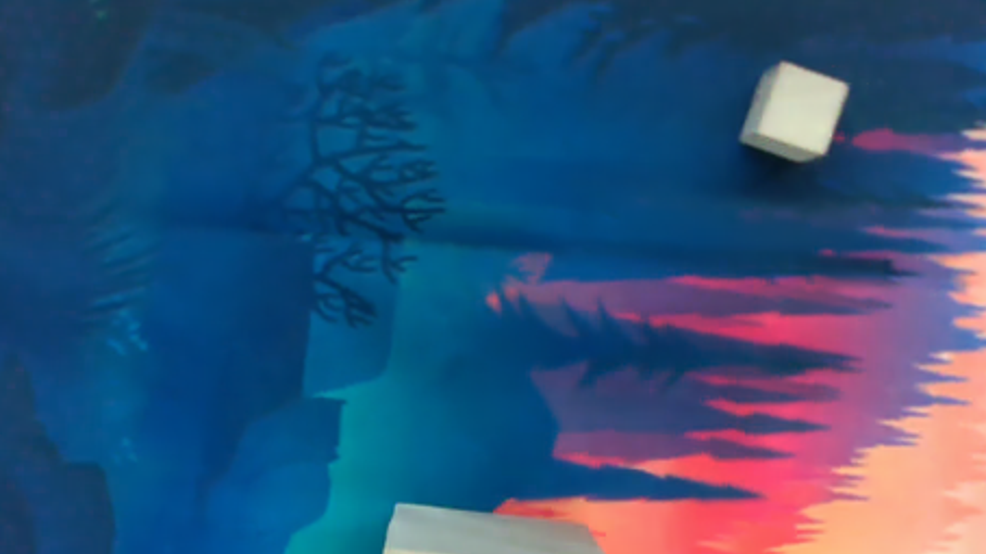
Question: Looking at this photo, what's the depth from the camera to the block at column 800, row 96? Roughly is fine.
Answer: 275 mm

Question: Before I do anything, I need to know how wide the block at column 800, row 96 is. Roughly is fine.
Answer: 23 mm

